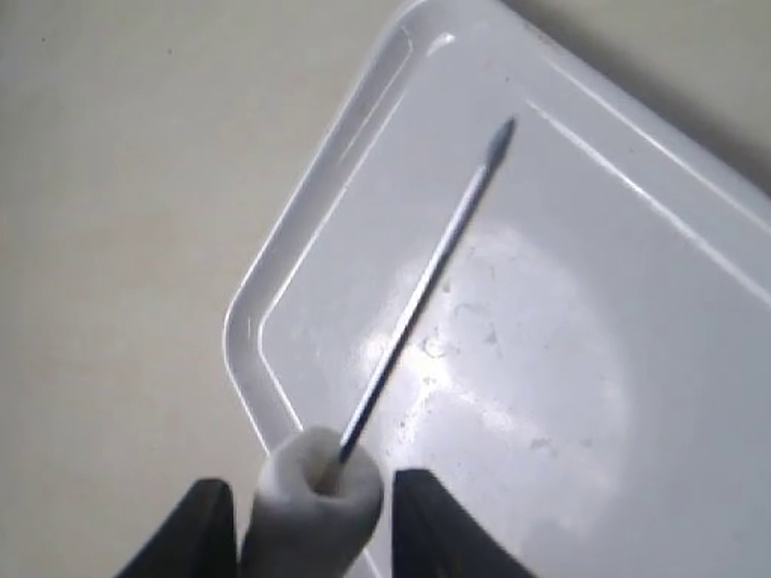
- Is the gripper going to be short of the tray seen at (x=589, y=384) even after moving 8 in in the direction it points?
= No
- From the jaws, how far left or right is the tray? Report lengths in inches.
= 3 to the right
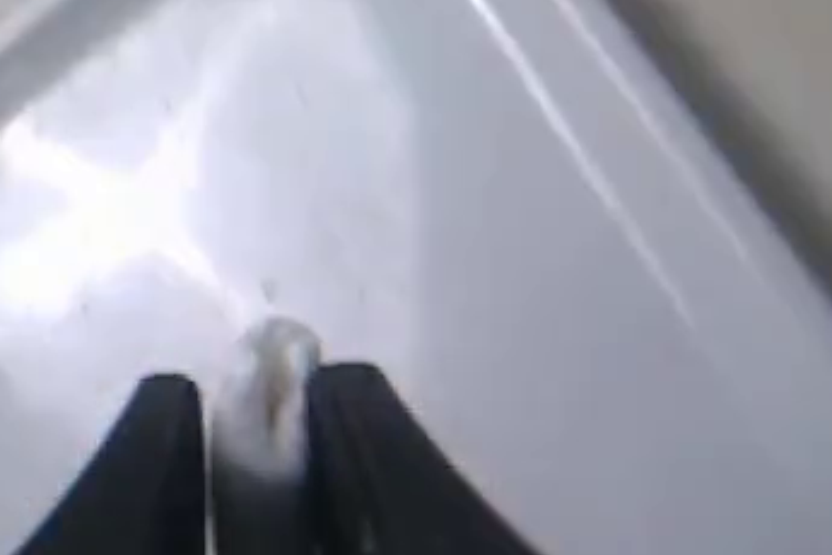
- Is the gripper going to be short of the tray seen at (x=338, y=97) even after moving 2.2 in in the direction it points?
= Yes
